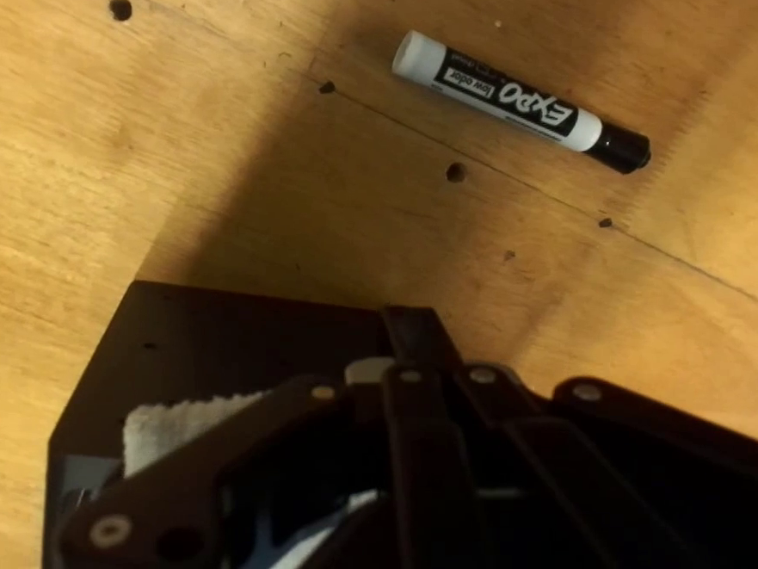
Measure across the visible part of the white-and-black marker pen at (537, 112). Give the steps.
Actual size ≈ 12.1 cm
Endpoints: (398, 49), (647, 163)
Apparent size = √((647 - 398)² + (163 - 49)²) = 274 px
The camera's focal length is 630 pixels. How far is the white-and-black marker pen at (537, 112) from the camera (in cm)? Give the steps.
Depth = focal length × actual size / apparent size = 630 × 12.1 / 274 = 27.8 cm
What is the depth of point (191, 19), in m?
0.258
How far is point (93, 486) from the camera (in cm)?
16.8
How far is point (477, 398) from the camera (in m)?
0.120
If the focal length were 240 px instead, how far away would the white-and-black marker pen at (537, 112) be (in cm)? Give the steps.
Depth = focal length × actual size / apparent size = 240 × 12.1 / 274 = 10.6 cm
